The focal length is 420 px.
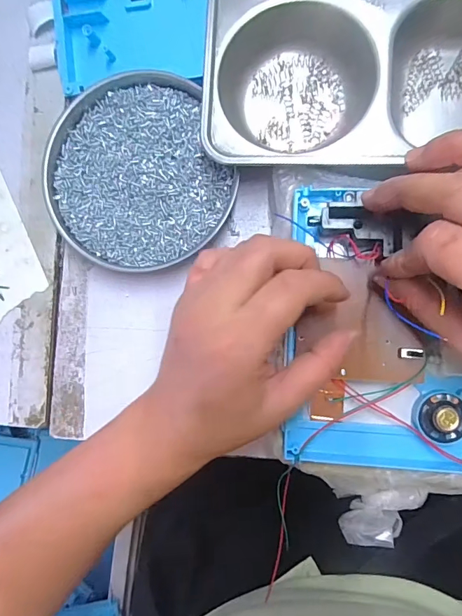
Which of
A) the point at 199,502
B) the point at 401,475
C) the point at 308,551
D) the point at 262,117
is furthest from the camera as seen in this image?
the point at 199,502

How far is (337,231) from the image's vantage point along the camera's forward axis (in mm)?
253

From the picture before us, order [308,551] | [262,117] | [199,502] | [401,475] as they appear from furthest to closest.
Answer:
[199,502]
[308,551]
[262,117]
[401,475]

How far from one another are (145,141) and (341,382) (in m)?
0.214

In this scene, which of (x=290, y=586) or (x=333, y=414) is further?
(x=290, y=586)

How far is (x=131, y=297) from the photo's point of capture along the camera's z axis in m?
0.309

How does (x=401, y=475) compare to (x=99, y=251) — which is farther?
(x=99, y=251)

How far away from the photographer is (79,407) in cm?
31.1

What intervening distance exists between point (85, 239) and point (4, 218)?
76mm

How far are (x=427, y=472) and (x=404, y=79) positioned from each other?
253mm

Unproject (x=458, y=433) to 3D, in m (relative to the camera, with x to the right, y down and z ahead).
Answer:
(0.132, 0.073, 0.242)

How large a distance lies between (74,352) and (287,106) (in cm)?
23.6

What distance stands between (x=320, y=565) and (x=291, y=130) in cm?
32.1

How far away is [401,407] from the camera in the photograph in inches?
10.07

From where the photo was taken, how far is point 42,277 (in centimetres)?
31.1

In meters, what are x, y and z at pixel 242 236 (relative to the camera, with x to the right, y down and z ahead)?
(0.008, -0.052, 0.299)

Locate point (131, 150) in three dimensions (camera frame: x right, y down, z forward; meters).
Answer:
(-0.072, -0.114, 0.301)

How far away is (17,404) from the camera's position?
31.0cm

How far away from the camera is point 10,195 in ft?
1.038

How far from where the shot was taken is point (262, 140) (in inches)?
11.49

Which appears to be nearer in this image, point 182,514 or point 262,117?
point 262,117

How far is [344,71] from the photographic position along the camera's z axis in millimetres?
283

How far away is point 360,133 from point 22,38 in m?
0.265
